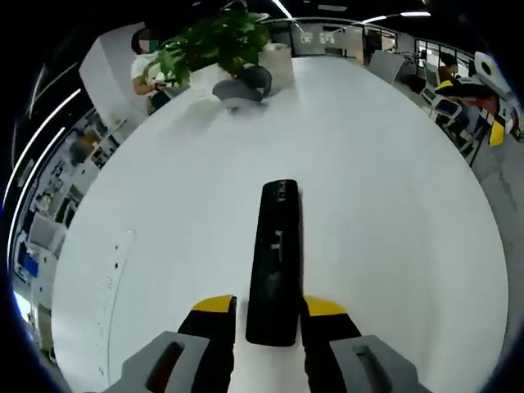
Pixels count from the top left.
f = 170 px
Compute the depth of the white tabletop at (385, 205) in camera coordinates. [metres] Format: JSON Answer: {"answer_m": 0.173}
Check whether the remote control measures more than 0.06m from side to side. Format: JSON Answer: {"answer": false}
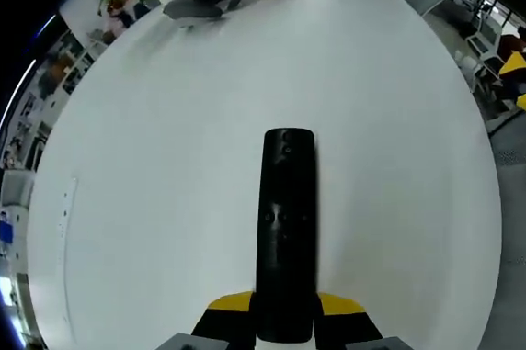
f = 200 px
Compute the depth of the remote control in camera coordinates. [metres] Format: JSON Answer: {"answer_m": 0.115}
